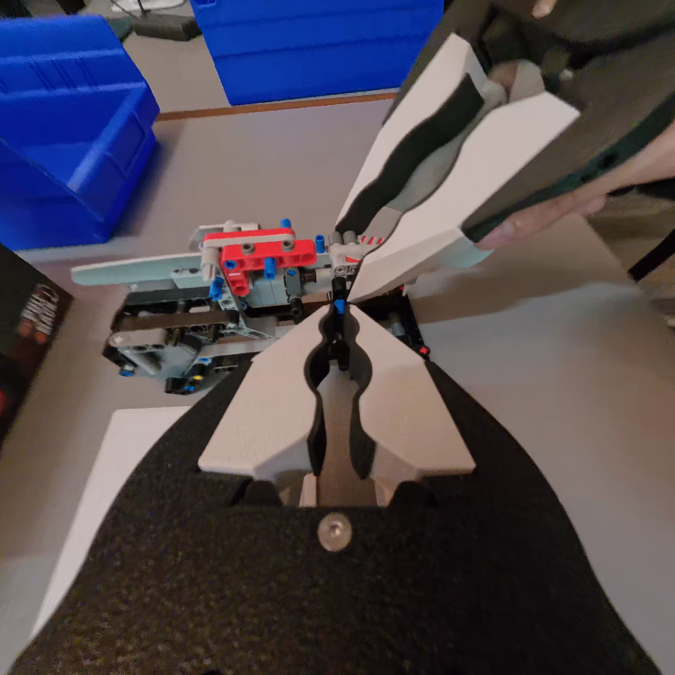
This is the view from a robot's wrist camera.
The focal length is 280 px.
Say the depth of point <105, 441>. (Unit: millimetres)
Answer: about 170 millimetres
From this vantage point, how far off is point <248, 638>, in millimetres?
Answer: about 39 millimetres
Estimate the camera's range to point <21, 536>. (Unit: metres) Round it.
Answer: about 0.15 metres
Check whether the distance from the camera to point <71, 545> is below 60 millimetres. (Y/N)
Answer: N
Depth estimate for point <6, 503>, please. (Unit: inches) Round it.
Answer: about 6 inches
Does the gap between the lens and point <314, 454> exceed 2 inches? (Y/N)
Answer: Y
